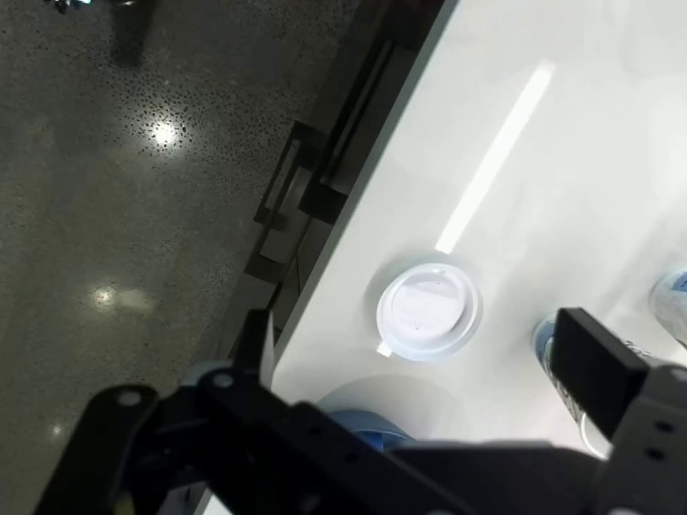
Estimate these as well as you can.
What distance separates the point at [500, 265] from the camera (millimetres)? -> about 465 millimetres
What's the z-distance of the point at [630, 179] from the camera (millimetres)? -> about 446 millimetres
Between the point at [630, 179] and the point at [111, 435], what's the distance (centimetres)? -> about 45.9 centimetres
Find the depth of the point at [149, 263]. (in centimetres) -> about 136.5 centimetres
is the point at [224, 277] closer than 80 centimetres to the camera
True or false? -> false
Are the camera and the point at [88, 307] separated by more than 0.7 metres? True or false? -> true
